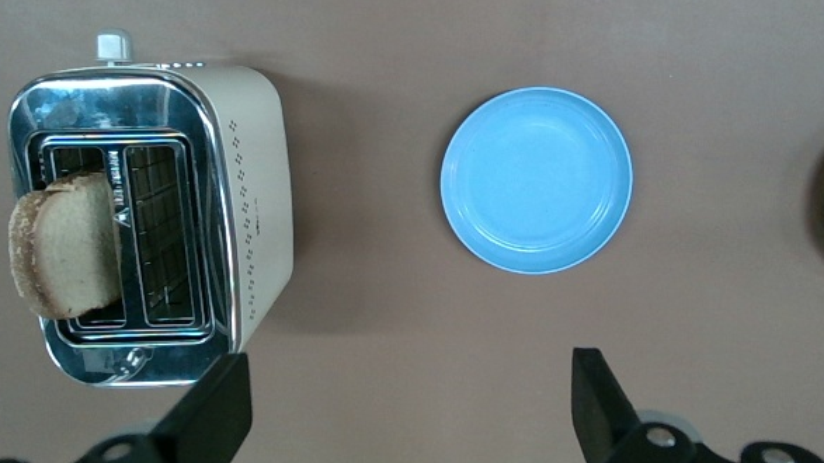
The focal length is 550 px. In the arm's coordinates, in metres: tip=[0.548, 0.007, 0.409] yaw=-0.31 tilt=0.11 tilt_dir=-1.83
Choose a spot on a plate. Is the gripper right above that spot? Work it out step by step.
Plate: pixel (536, 166)
Going straight down, the gripper lands at: (437, 139)
Offset right in the picture ~ 0.104 m
Offset up in the picture ~ -0.031 m
Picture right, in the arm's axes = (cos(yaw), sin(yaw)) = (cos(-0.31), sin(-0.31)) = (0.952, -0.305)
Picture up, in the arm's axes = (-sin(yaw), cos(yaw)) = (0.305, 0.952)
Move = offset right * picture right + offset up * picture up = 0.104 * (0.952, -0.305) + (-0.031) * (0.305, 0.952) = (0.090, -0.061) m
Target = tip + move = (0.548, 0.007) + (0.090, -0.061) = (0.638, -0.054) m
Length of the move = sqrt(0.090**2 + (-0.061)**2) = 0.109 m
Lined up (within 0.02 m)? 0.109 >= 0.02, so no
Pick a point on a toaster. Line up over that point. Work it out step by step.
Toaster: pixel (184, 138)
Going straight down, the gripper lands at: (437, 139)
Offset right in the picture ~ -0.177 m
Offset up in the picture ~ 0.035 m
Picture right, in the arm's axes = (cos(yaw), sin(yaw)) = (cos(-0.31), sin(-0.31)) = (0.952, -0.305)
Picture up, in the arm's axes = (-sin(yaw), cos(yaw)) = (0.305, 0.952)
Move = offset right * picture right + offset up * picture up = -0.177 * (0.952, -0.305) + 0.035 * (0.305, 0.952) = (-0.158, 0.087) m
Target = tip + move = (0.548, 0.007) + (-0.158, 0.087) = (0.390, 0.094) m
Length of the move = sqrt((-0.158)**2 + 0.087**2) = 0.180 m
Lined up already (within 0.02 m)? 0.180 >= 0.02, so no
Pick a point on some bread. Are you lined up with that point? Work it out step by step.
Bread: pixel (62, 232)
Going straight down, the gripper lands at: (437, 139)
Offset right in the picture ~ -0.257 m
Offset up in the picture ~ -0.026 m
Picture right, in the arm's axes = (cos(yaw), sin(yaw)) = (cos(-0.31), sin(-0.31)) = (0.952, -0.305)
Picture up, in the arm's axes = (-sin(yaw), cos(yaw)) = (0.305, 0.952)
Move = offset right * picture right + offset up * picture up = -0.257 * (0.952, -0.305) + (-0.026) * (0.305, 0.952) = (-0.253, 0.054) m
Target = tip + move = (0.548, 0.007) + (-0.253, 0.054) = (0.295, 0.061) m
Length of the move = sqrt((-0.253)**2 + 0.054**2) = 0.259 m
Lined up (within 0.02 m)? 0.259 >= 0.02, so no
